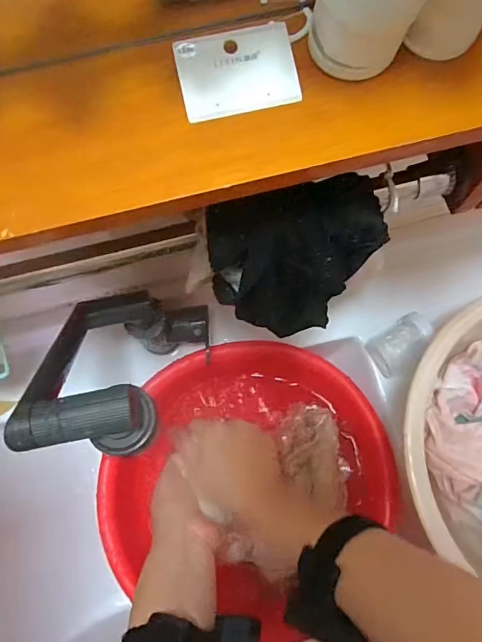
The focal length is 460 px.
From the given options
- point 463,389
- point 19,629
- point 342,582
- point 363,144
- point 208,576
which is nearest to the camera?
point 363,144

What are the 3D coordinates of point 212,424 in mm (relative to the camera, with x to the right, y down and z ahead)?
(-28, 103, 462)

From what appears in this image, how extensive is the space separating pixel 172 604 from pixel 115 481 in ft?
0.54

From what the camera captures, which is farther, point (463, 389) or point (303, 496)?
point (303, 496)

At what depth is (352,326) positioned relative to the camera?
579mm

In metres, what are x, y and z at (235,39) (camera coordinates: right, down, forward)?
(-0.003, -0.132, 0.215)

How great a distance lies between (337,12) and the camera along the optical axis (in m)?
0.19

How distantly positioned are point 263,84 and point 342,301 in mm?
389

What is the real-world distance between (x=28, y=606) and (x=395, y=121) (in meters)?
0.63

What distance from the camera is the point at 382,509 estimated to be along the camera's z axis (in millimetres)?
543

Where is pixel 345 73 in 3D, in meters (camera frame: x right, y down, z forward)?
(0.049, -0.115, 0.214)

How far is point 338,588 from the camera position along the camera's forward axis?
0.35 m

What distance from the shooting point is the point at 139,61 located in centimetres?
23.1

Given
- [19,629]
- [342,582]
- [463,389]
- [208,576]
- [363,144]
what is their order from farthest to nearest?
[19,629] → [463,389] → [208,576] → [342,582] → [363,144]

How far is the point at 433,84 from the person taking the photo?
21.5 cm

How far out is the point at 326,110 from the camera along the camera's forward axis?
21.2cm

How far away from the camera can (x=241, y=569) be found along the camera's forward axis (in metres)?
0.55

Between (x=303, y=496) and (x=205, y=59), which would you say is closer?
(x=205, y=59)

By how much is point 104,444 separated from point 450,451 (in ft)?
1.08

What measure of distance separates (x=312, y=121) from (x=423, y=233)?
427 mm

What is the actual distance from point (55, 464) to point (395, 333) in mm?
457

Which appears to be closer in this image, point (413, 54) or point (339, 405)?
point (413, 54)

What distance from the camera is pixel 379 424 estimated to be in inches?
22.16
